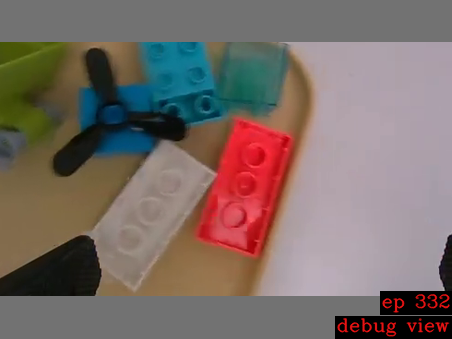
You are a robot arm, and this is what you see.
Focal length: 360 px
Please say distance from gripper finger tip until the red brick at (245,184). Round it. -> 4 inches
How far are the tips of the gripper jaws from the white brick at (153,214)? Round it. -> 4 inches
